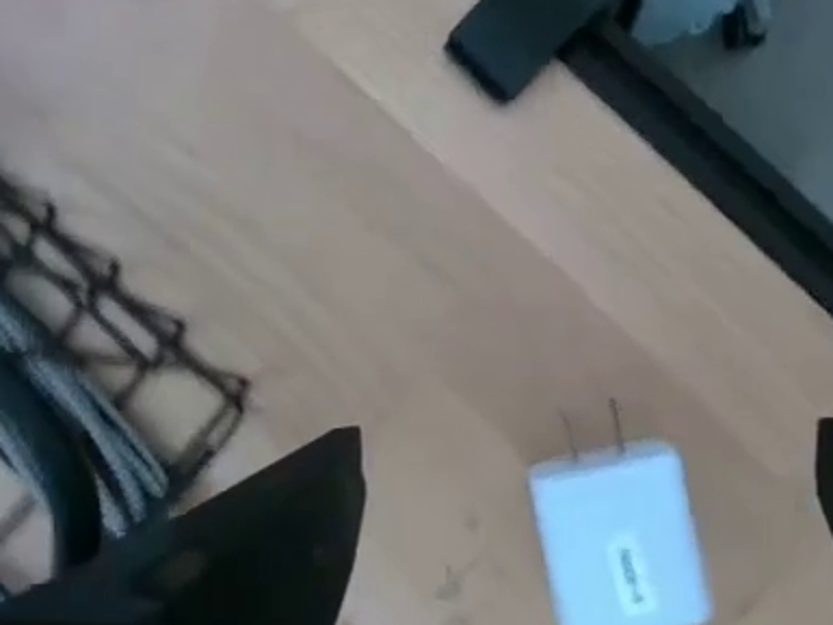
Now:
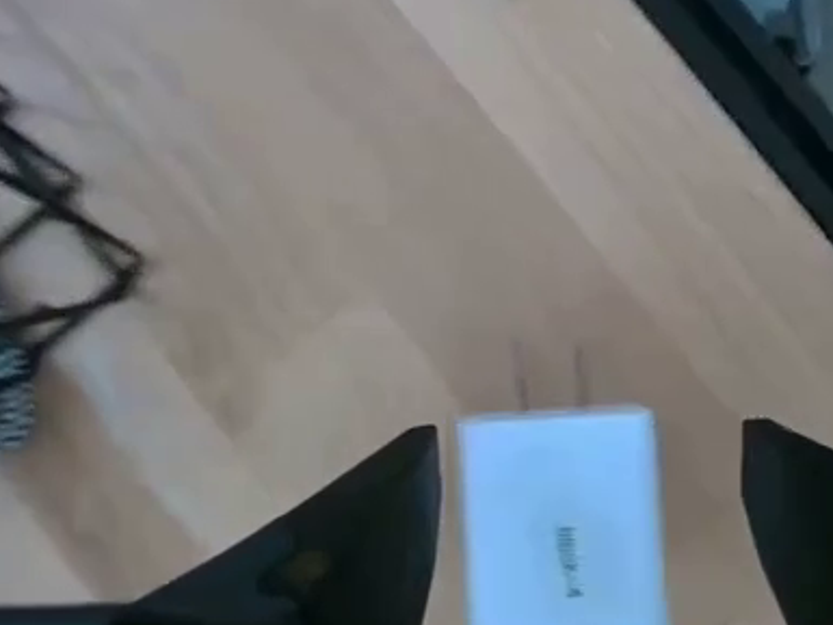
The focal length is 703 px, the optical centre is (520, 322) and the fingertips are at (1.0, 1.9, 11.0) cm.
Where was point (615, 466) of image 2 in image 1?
[655, 495]
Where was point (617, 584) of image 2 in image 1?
[670, 587]
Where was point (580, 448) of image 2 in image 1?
[627, 487]
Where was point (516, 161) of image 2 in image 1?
[533, 253]
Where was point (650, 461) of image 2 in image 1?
[681, 488]
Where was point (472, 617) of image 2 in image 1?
out of view
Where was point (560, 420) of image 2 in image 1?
[609, 469]
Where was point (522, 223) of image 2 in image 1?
[548, 304]
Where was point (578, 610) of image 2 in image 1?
[643, 611]
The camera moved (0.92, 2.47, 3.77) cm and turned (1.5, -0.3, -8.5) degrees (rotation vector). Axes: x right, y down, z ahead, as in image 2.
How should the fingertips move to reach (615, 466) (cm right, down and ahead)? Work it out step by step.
Same point in image 1: (655, 495)
Lens distortion: small
Without the rotation = (655, 495) rotated by (-1.5, 0.3, 8.5) degrees = (631, 533)
Shift in y = 533 - 466 = 67 px
Pixels from centre = 533 - 322 = 211 px
Depth = (focal length × move down - pixels from centre × move ahead) / shift = (703 × 2.47 - 211 × 3.77) / 67 = (1736.41 - 795.47) / 67 = 940.94 / 67 = 14.0 cm
Right of the camera = (x - centre x) × depth / focal length = (615 - 520) × 14.0 / 703 = 1.9 cm
Down from the camera = (y - centre y) × depth / focal length = (466 - 322) × 14.0 / 703 = 2.9 cm
From the fingertips = (right, down, depth) - fingertips = (1.9, 2.9, 14.0) - (1.0, 1.9, 11.0) = (0.9, 1.0, 3.0) cm
Would the fingertips close on that exact spot? no
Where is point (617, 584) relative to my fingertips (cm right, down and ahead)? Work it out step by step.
Same point in image 1: (670, 587)
Lens distortion: small
Without the rotation = (670, 587) rotated by (-1.5, 0.3, 8.5) degrees = (633, 628)
Shift in y = 628 - 584 = 44 px
Pixels from centre = 628 - 322 = 306 px
Depth = (focal length × move down - pixels from centre × move ahead) / shift = (703 × 2.47 - 306 × 3.77) / 44 = (1736.41 - 1153.62) / 44 = 582.79 / 44 = 13.2 cm
Right of the camera = (x - centre x) × depth / focal length = (617 - 520) × 13.2 / 703 = 1.8 cm
Down from the camera = (y - centre y) × depth / focal length = (584 - 322) × 13.2 / 703 = 4.9 cm
From the fingertips = (right, down, depth) - fingertips = (1.8, 4.9, 13.2) - (1.0, 1.9, 11.0) = (0.8, 3.0, 2.2) cm
Would the fingertips close on that exact spot? no
